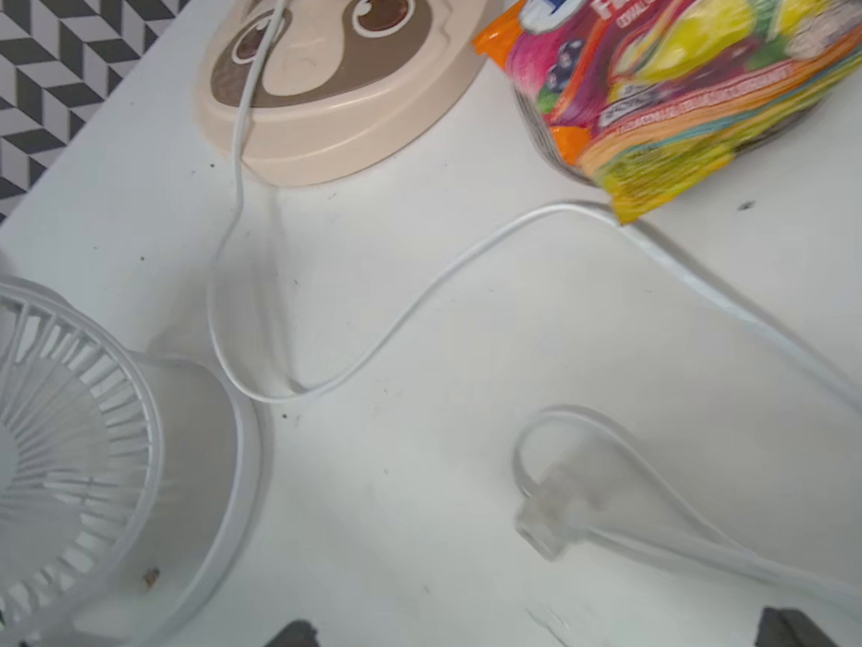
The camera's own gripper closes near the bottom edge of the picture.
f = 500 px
how far forward must the claw go to be level with the blurred white plug located at (549,507)
(Unit: meters) Number only.
0.090

how far forward must the claw go to be level with the beige desk fan located at (339,56)
(Unit: meters) Number only.
0.283

Left or right: which way must the jaws travel to line up with the beige desk fan located at (339,56)?
left

How big is the sideways gap from the hand to the blurred white plug located at (549,507), and which way? (Unit: meters)
right 0.021

